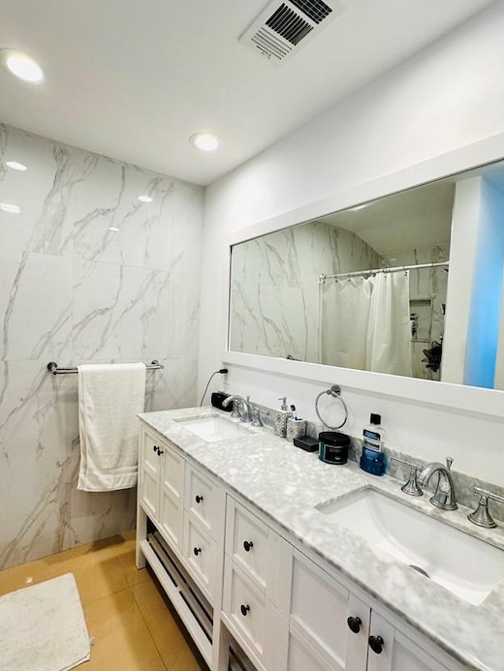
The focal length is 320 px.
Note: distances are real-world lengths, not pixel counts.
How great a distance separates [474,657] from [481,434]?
0.64 metres

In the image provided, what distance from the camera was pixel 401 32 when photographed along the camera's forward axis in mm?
1188

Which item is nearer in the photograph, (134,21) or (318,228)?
(134,21)

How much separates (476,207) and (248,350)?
126 centimetres

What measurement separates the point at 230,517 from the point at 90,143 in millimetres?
2077

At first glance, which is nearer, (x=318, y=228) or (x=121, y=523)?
(x=318, y=228)

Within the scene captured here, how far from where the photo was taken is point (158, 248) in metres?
2.21

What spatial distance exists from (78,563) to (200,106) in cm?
254

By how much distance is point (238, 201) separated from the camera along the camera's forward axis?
6.87 feet

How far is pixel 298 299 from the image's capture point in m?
1.73

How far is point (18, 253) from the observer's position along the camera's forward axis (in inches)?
68.8

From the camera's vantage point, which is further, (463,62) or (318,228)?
(318,228)

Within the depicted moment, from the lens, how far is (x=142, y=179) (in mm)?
2150

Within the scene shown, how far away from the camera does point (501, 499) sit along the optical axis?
37.3 inches

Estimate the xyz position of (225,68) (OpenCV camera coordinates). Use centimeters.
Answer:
(-11, -105, 135)

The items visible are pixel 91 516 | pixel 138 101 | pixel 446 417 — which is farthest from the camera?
pixel 91 516

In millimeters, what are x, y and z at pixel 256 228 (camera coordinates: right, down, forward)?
(20, -602, 1909)

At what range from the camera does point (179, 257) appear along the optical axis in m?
2.32

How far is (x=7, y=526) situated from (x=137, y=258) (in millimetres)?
1755

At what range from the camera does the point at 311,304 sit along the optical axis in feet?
5.43

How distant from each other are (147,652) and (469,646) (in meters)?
1.42

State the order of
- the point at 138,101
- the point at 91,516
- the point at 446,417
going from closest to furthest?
1. the point at 446,417
2. the point at 138,101
3. the point at 91,516

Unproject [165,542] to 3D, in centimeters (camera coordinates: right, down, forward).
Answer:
(-51, 122, 180)
